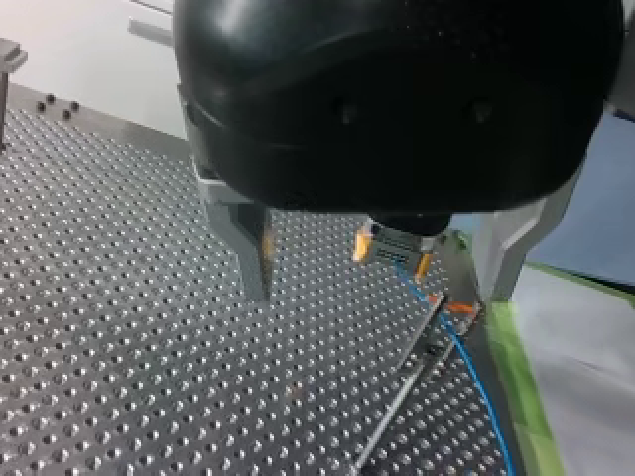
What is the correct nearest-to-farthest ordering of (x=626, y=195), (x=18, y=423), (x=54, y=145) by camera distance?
(x=18, y=423) → (x=54, y=145) → (x=626, y=195)

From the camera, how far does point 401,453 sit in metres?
0.470

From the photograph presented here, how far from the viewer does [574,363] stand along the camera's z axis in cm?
68.6

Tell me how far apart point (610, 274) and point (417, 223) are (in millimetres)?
579

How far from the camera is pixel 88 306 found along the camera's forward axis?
48.3 centimetres

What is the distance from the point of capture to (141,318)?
49.4cm

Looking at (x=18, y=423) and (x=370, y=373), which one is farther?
(x=370, y=373)

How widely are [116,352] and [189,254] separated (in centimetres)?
15.3

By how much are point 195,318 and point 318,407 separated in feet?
0.427

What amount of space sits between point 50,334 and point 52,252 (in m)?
0.096

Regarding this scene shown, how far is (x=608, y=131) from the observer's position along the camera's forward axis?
1183 millimetres

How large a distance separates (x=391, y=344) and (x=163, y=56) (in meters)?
0.832

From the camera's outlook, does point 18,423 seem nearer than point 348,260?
Yes

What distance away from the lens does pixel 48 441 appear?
0.376 m

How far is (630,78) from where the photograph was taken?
1239 mm

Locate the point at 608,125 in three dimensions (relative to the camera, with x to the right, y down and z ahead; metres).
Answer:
(0.579, -0.223, 1.199)

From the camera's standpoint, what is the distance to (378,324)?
602 mm

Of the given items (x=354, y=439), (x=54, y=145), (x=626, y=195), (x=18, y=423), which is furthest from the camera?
(x=626, y=195)

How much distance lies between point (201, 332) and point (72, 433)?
140 millimetres

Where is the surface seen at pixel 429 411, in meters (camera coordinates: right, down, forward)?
(0.098, 0.152, 0.521)

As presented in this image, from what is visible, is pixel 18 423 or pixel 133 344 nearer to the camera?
pixel 18 423

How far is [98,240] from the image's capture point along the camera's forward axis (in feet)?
1.822

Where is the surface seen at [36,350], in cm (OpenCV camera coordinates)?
(-19.8, 7.9, 43.0)
